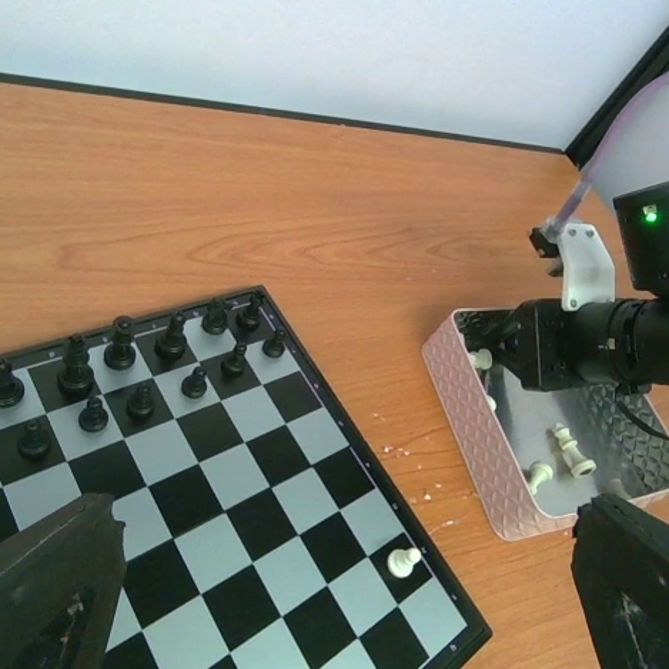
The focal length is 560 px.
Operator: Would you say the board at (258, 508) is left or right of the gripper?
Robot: left
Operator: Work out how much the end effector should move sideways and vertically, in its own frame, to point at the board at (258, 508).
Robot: left: 52 mm / down: 159 mm
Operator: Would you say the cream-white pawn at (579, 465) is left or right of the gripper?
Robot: right
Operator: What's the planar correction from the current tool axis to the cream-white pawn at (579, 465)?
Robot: right: 183 mm / down: 210 mm
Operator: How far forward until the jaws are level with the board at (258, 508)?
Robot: 178 mm
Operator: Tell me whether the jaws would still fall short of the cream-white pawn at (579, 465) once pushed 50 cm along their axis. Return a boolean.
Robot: false
